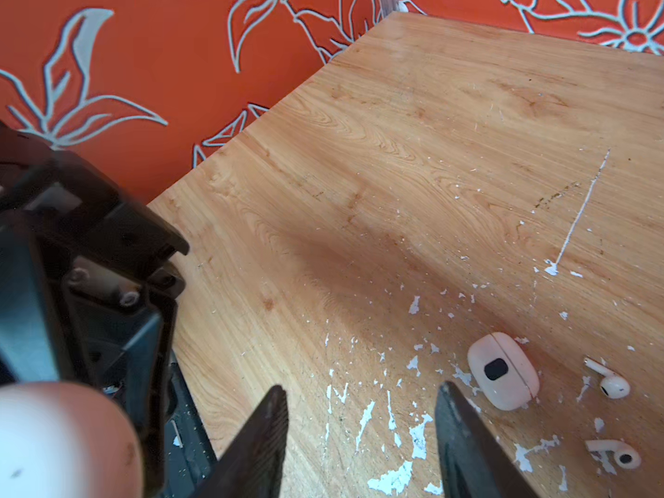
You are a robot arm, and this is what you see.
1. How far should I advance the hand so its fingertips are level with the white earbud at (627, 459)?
The fingertips would draw even with the white earbud at (627, 459) after a forward move of 7.1 cm.
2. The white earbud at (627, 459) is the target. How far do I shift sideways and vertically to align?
The horizontal and vertical correction to target the white earbud at (627, 459) is 19.0 cm to the right and 15.8 cm down.
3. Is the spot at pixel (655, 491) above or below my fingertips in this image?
The spot at pixel (655, 491) appears below the fingertips in the image.
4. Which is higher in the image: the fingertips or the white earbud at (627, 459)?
The fingertips are higher in the image.
